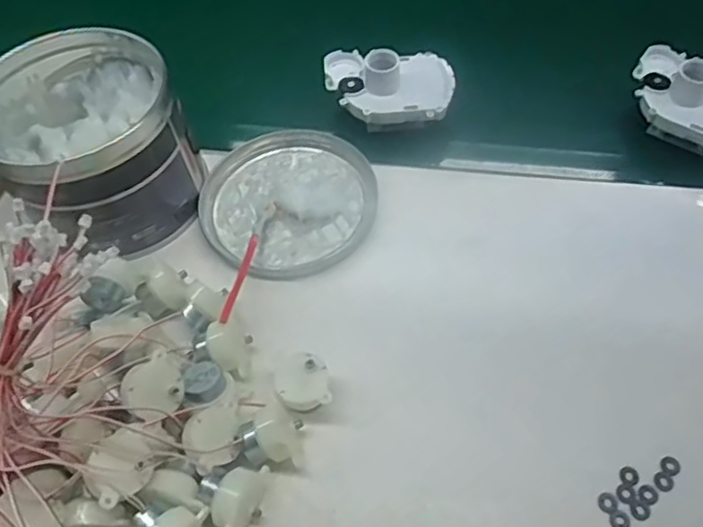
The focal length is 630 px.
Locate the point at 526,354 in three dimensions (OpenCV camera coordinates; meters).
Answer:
(0.113, 0.059, 0.401)

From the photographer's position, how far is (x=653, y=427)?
362mm

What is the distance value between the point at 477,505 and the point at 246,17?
137.0 centimetres

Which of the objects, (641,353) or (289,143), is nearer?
(641,353)

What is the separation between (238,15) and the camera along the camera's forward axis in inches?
58.43

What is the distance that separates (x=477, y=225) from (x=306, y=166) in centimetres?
14.4

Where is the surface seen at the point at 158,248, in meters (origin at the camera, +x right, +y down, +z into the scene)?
(-0.138, -0.011, 0.459)

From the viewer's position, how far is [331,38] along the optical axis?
1.427 m

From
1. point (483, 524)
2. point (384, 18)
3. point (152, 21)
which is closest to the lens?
point (483, 524)

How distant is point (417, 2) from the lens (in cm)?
127.2

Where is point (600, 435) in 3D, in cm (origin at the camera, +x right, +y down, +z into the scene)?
(14.7, 10.1, 36.3)

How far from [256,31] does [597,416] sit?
4.422 feet

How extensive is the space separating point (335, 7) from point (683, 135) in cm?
106.4

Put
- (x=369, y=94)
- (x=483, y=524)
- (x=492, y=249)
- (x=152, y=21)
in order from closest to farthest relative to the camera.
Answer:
(x=483, y=524) < (x=492, y=249) < (x=369, y=94) < (x=152, y=21)

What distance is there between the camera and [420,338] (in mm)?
416

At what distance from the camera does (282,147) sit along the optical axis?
0.506 m

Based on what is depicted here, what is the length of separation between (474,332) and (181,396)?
7.37 inches

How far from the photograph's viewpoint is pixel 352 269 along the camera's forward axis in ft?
1.447

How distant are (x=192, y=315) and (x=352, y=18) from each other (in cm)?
113.3

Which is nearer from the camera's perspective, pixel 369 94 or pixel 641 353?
pixel 641 353

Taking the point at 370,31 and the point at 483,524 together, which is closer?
the point at 483,524

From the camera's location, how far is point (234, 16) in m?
1.489

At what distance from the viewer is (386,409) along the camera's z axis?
39.0 cm
